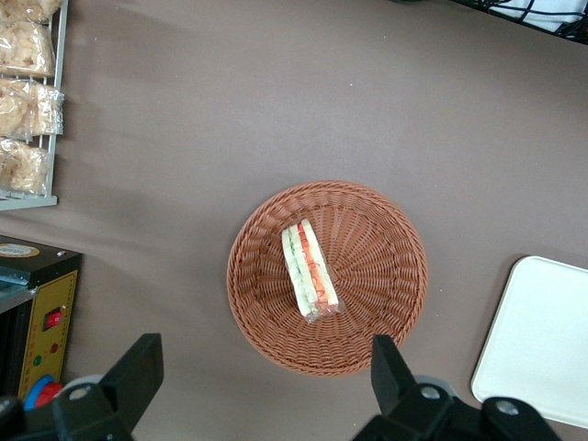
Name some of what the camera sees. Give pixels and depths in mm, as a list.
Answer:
- basket (391, 229): 533 mm
- sandwich (310, 272): 472 mm

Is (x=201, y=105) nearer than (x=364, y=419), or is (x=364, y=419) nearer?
(x=201, y=105)

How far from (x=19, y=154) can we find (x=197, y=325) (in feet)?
1.161

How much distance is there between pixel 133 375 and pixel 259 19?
0.534m

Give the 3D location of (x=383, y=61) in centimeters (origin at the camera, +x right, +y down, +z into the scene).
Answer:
(13.1, -24.7, 53.3)

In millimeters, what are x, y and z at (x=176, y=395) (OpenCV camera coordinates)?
(-201, 285, 594)

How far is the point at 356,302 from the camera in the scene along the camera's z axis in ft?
1.832

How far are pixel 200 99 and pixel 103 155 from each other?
17.2cm

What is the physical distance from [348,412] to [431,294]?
24.8 centimetres

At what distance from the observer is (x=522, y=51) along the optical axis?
1.762ft

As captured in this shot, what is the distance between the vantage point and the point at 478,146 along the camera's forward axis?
1.817 ft

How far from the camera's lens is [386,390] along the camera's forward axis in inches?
4.87

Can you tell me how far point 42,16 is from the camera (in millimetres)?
492

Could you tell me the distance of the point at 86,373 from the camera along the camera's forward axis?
1.914ft

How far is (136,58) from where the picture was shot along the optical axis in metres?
0.524

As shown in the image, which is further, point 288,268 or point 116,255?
point 116,255

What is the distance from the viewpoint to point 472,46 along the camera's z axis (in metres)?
0.534

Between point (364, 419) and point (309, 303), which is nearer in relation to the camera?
point (309, 303)
